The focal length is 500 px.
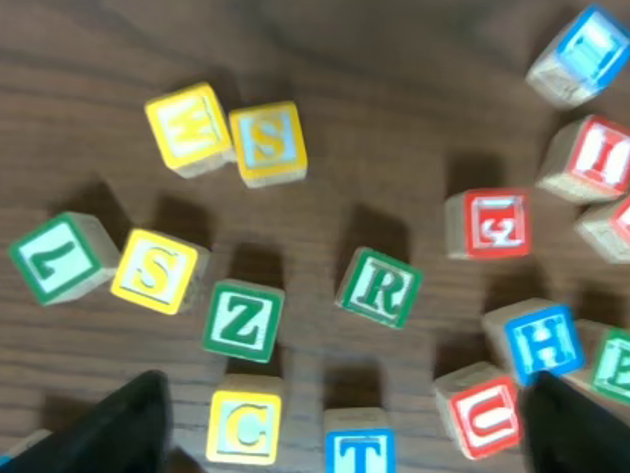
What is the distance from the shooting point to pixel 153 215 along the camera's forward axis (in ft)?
0.815

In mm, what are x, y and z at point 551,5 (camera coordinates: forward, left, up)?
(257, -128, 125)

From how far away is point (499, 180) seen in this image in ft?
0.830

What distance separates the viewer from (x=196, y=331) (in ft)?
0.810

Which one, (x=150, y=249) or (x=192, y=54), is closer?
(x=150, y=249)

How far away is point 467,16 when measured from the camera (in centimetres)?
25.6

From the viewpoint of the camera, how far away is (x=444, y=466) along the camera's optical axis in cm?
24.7

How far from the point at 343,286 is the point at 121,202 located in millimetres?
117

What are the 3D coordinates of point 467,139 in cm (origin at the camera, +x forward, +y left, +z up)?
(25.4, -8.0, 5.1)

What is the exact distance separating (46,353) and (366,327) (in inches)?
6.11

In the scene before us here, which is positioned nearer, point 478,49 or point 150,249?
point 150,249

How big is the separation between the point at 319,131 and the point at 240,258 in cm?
7.5

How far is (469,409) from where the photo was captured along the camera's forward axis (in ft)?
0.716

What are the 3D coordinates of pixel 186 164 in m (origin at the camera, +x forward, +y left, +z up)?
(0.219, 0.056, 0.032)

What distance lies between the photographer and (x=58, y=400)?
24.4 cm

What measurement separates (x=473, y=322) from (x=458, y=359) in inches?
0.79

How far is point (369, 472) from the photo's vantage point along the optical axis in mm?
216

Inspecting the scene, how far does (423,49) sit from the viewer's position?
255 mm

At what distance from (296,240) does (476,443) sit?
12.5 cm

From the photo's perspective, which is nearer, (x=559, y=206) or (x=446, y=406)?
(x=446, y=406)

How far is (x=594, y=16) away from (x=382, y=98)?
108mm
